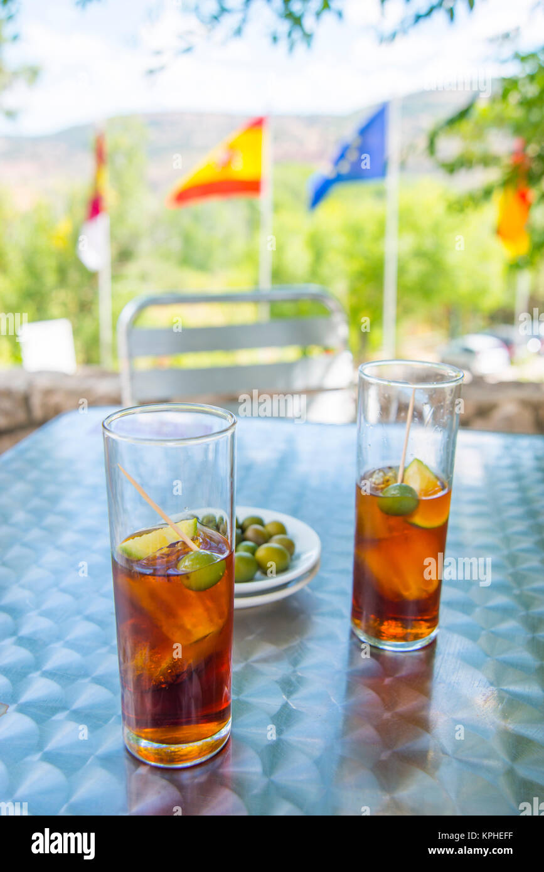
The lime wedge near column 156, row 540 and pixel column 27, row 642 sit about 13.0 cm from each other.
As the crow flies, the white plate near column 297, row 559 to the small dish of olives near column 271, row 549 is 2.2 cm.
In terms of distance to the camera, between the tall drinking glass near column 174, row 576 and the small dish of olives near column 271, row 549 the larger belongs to the small dish of olives.
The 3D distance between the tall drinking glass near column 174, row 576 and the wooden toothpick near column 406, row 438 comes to 14.2 cm.
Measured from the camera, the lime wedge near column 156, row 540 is 49.6 cm away.
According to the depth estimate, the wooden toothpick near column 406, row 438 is 56.3 cm from the camera.
